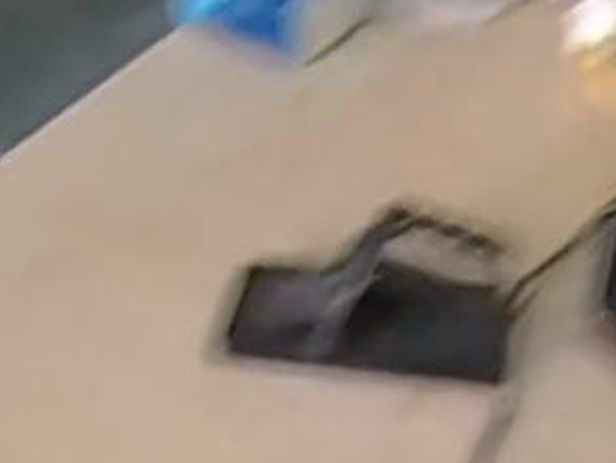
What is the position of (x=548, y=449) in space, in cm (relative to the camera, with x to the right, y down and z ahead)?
(12.2, 11.0, 63.0)

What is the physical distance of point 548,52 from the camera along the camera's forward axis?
2.927ft

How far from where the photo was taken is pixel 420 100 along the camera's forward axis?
34.62 inches

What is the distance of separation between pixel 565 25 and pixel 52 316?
413 mm

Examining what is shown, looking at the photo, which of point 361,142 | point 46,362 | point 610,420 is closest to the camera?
point 610,420

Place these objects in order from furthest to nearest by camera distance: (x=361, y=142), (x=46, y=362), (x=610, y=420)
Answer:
(x=361, y=142), (x=46, y=362), (x=610, y=420)

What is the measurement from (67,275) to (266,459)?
0.19 meters

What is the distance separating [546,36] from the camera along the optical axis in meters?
0.91

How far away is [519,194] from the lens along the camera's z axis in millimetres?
784

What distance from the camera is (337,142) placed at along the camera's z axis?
836 mm

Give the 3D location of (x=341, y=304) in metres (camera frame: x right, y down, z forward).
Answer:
(0.018, 0.039, 0.670)

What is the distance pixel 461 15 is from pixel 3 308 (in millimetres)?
403

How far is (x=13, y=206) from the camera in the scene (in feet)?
2.67

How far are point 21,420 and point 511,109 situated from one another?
0.38 metres

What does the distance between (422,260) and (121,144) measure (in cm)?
27.2

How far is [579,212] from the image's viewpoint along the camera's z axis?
0.77 m

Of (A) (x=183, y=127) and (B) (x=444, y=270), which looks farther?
(A) (x=183, y=127)

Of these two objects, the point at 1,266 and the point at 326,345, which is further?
the point at 1,266

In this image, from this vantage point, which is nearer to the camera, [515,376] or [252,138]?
[515,376]

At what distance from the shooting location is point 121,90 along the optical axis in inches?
34.54

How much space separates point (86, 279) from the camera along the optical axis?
78.1 centimetres

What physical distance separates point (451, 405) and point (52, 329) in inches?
9.40

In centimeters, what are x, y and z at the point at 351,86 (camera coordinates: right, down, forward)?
(3.1, -10.4, 90.8)
